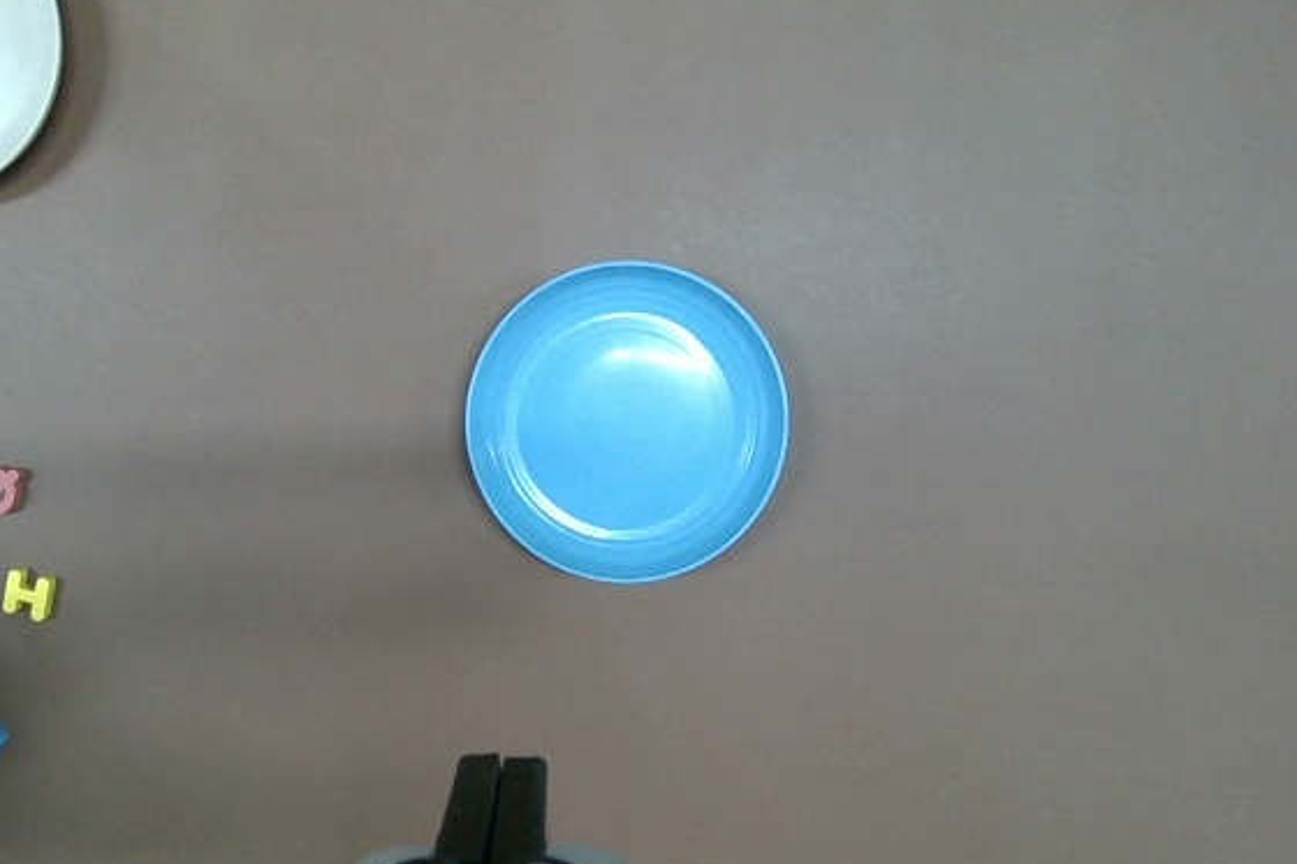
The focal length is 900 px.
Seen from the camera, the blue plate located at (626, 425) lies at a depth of 56.6 cm.
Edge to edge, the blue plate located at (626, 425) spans 19.7 cm.
